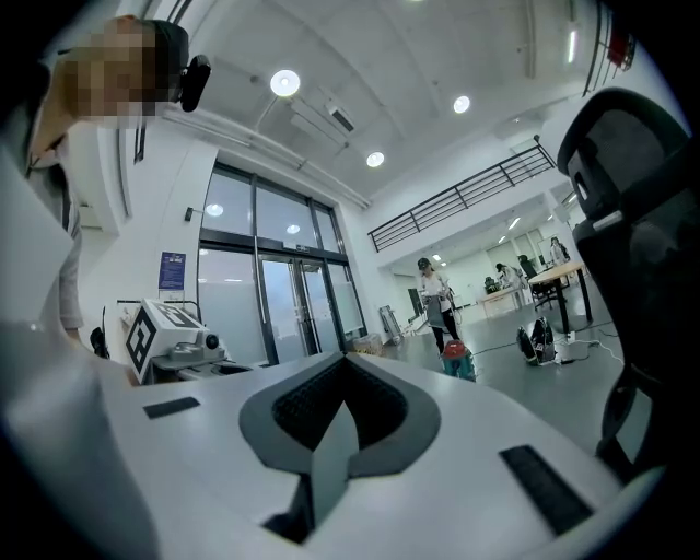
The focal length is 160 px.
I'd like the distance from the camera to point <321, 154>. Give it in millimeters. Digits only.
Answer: 4425
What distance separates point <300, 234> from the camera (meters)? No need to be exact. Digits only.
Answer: 3.73
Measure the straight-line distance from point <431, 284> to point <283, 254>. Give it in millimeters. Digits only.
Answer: 2643
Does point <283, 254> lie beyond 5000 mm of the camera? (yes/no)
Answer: No.
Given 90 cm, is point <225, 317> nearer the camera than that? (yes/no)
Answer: No.
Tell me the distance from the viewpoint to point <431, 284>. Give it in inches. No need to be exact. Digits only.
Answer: 81
